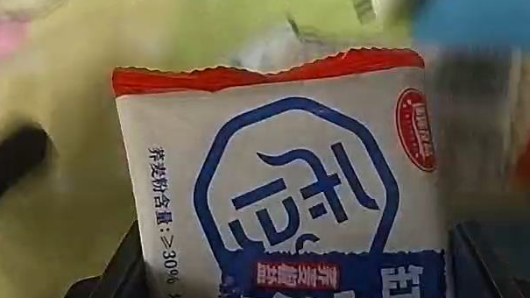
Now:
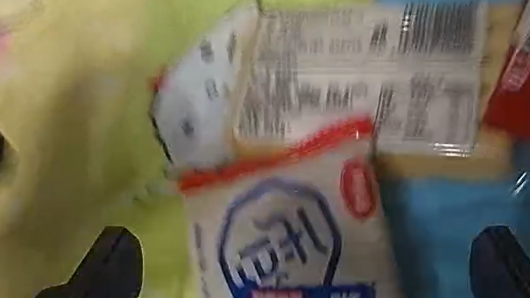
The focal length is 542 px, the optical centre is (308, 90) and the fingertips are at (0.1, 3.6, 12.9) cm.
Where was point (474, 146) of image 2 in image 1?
[500, 196]
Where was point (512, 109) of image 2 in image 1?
out of view
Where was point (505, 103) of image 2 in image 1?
out of view
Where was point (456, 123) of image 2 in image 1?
[485, 173]
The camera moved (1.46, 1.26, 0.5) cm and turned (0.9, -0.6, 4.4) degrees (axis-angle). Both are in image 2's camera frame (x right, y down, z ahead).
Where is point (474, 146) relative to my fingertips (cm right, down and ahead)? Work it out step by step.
Same point in image 1: (500, 196)
Lens distortion: too large to triangulate
Depth ≈ 14.5 cm
Right of the camera ≈ 4.6 cm
Down from the camera ≈ 1.6 cm
From the fingertips = (right, down, depth) - fingertips = (4.6, 1.6, 14.5) - (0.1, 3.6, 12.9) = (4.5, -2.0, 1.6) cm
Would the fingertips close on that exact spot? no
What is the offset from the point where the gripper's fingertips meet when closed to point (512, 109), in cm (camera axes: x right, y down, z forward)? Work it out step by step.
Same point in image 1: out of view, so can't triangulate
Depth ≈ 13.8 cm
Right of the camera ≈ 5.5 cm
Down from the camera ≈ 0.5 cm
From the fingertips = (right, down, depth) - fingertips = (5.5, 0.5, 13.8) - (0.1, 3.6, 12.9) = (5.4, -3.1, 0.9) cm
Would the fingertips close on that exact spot? no
